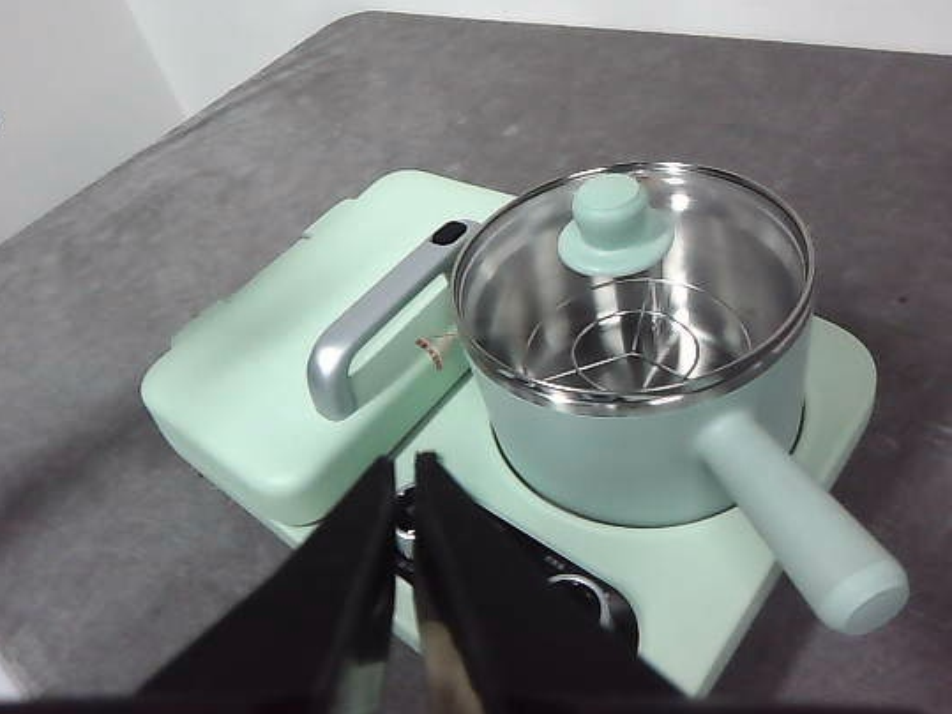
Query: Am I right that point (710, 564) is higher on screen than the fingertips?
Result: No.
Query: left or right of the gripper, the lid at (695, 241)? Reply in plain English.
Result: Compared with the jaws, the lid at (695, 241) is off to the right.
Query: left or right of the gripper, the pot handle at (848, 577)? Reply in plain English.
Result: Compared with the jaws, the pot handle at (848, 577) is off to the right.
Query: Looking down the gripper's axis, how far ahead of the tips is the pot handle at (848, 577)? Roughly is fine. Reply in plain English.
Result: In the gripper's forward direction, the gap from the tips to the pot handle at (848, 577) measures 0.10 metres.
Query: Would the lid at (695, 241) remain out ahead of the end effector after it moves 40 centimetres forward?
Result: No.
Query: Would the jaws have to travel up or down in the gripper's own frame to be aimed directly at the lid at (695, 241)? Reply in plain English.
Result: In the gripper frame, pointing straight at the lid at (695, 241) requires the gripper to move down.
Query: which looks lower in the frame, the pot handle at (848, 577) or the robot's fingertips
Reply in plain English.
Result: In the frame, the pot handle at (848, 577) appears lower than the robot's fingertips.
